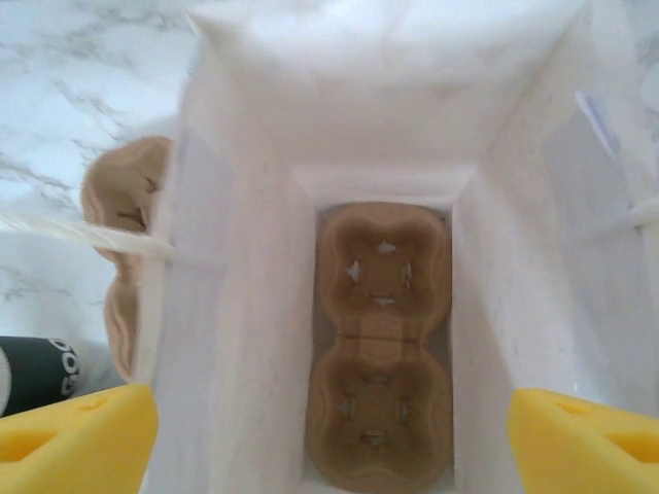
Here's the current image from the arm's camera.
(1) Give the depth of the surface at (620, 423) relative to the camera. I need it in mm. Leave out the unit.
Solution: 72
(2) What's the z-distance of the surface at (343, 279) from the camera? I need it in mm. Leave out the unit.
Solution: 335
(3) Which sits in front relative to the camera, the surface at (85, 282) or the surface at (584, 426)?
Solution: surface at (584, 426)
(4) depth from camera for the surface at (11, 268)
I need it in mm. Leave out the unit.
Solution: 420
(5) Straight-line distance, the surface at (100, 59) to the surface at (85, 282)? I need it in mm. Leave out the unit.
Solution: 249
(6) Looking at this photo, what's the depth of the surface at (100, 59)? I need it in mm. Leave out the unit.
Solution: 447
(7) distance from the surface at (343, 279) to the surface at (11, 268)? I need it in mm. Leave out the unit.
Solution: 354
(8) Depth to the surface at (400, 452), please. I need it in mm. Leave out the unit.
Solution: 300
